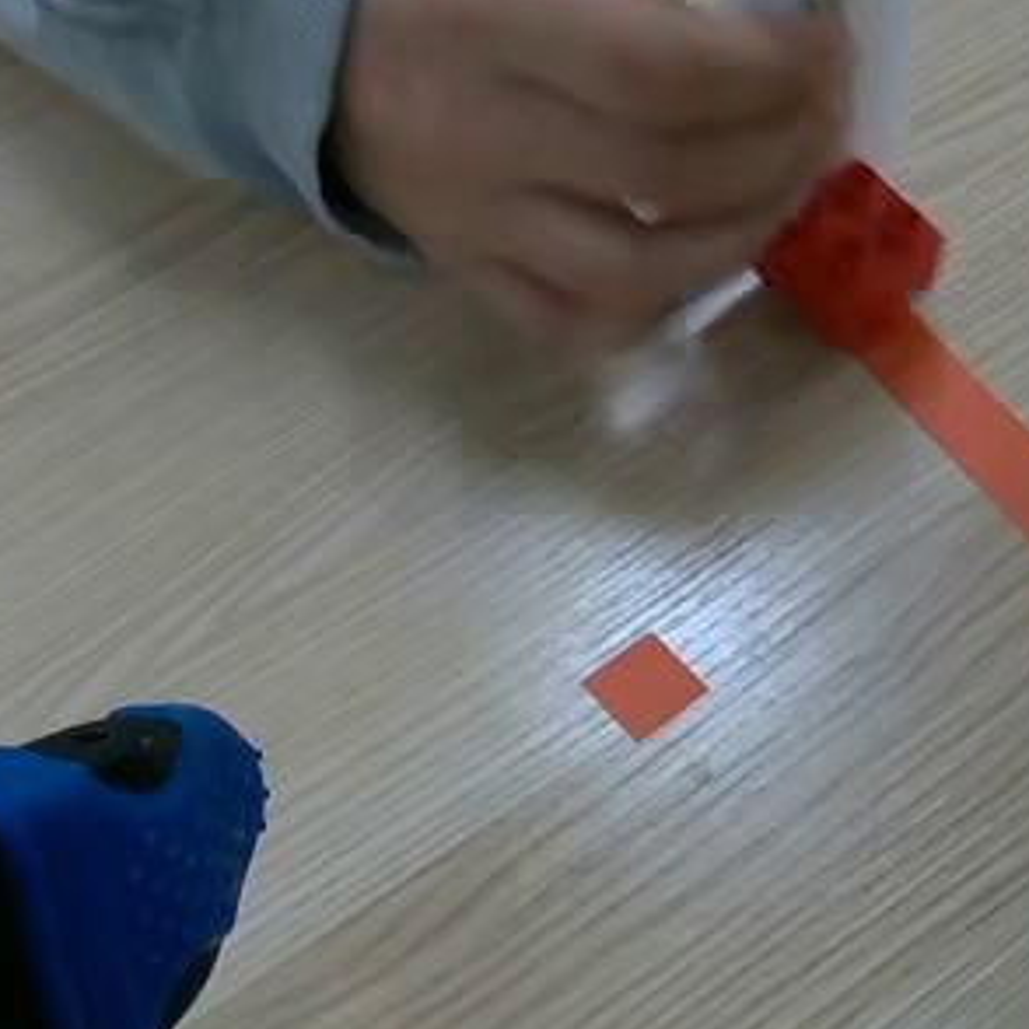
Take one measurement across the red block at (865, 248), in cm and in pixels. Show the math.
Actual size ~ 3.5 cm
Endpoints: (803, 317), (907, 203)
Apparent size = sqrt((907 - 803)**2 + (317 - 203)**2) = 154 px
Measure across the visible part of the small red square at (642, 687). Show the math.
Actual size ~ 1.9 cm
Endpoints: (614, 713), (676, 657)
Apparent size = sqrt((676 - 614)**2 + (713 - 657)**2) = 84 px
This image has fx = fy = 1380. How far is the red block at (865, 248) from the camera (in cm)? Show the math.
Distance = focal length * actual size / apparent size = 1380 * 3.5 / 154 = 31.4 cm
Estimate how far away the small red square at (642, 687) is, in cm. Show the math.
Distance = focal length * actual size / apparent size = 1380 * 1.9 / 84 = 31.2 cm
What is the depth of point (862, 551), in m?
0.317
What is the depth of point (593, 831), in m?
0.293
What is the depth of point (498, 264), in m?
0.301
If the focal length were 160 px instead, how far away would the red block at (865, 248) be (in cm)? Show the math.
Distance = focal length * actual size / apparent size = 160 * 3.5 / 154 = 3.6 cm
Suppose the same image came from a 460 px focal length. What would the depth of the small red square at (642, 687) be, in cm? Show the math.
Distance = focal length * actual size / apparent size = 460 * 1.9 / 84 = 10.4 cm
